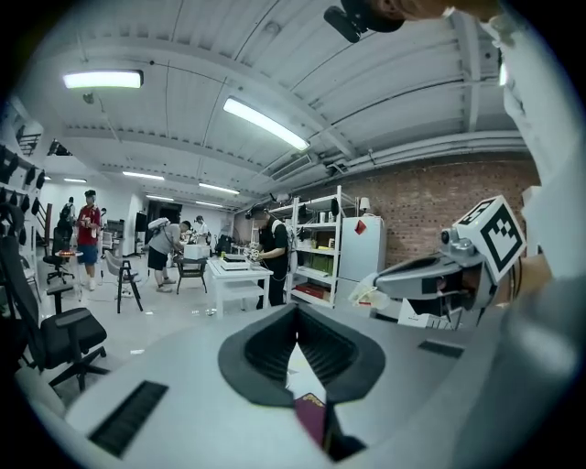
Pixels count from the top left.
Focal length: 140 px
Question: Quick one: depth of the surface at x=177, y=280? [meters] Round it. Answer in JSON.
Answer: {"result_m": 2.5}

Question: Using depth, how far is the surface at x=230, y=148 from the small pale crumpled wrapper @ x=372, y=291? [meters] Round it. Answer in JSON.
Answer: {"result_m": 3.2}

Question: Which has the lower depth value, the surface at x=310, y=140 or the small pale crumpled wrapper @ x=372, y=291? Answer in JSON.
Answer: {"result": "small pale crumpled wrapper @ x=372, y=291"}

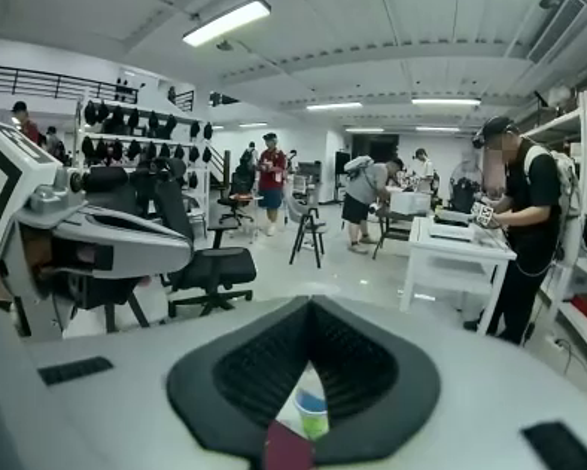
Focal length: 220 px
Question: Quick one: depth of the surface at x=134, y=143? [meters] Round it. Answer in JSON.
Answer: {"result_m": 2.5}

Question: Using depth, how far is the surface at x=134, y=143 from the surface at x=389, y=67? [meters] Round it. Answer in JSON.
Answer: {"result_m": 3.9}

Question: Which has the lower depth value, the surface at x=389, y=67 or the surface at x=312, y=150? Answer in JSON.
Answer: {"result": "surface at x=389, y=67"}

